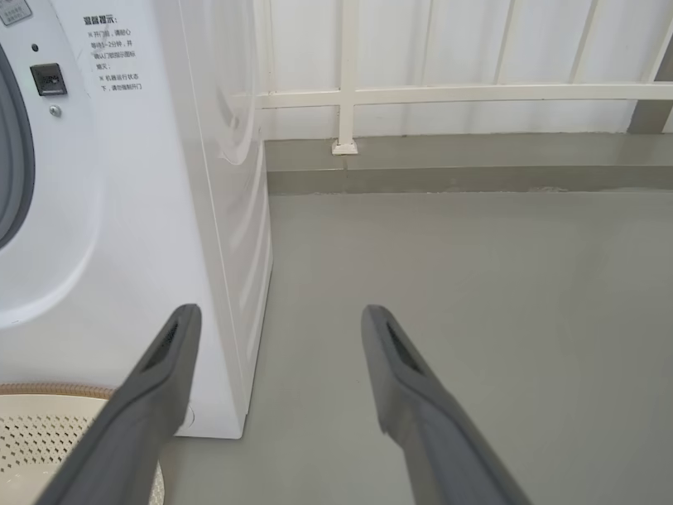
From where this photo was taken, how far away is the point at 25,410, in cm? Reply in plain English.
Roughly 42.5cm from the viewpoint.

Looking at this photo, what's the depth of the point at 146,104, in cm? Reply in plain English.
About 25.8cm from the camera.

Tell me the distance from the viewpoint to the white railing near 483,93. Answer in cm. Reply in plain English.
Estimated at 111.4cm.

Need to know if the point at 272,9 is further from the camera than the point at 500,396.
Yes

